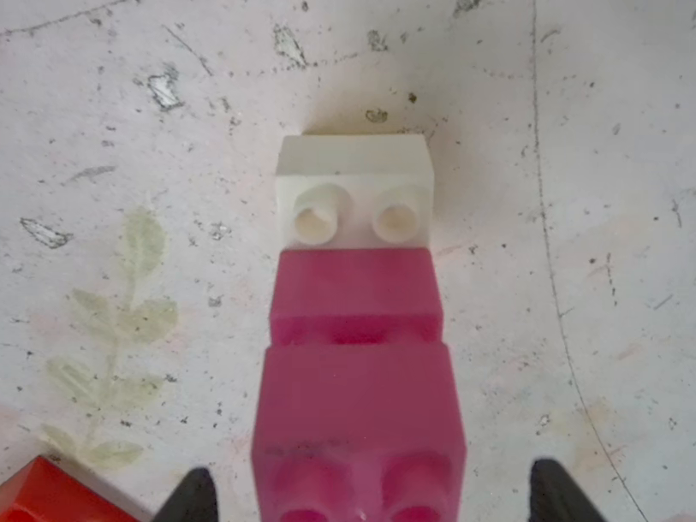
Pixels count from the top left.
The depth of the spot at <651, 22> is 150 mm.
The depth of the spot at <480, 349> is 213 mm.
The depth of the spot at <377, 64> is 157 mm.
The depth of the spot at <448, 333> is 209 mm.
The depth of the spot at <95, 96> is 162 mm.
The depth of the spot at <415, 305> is 107 mm.
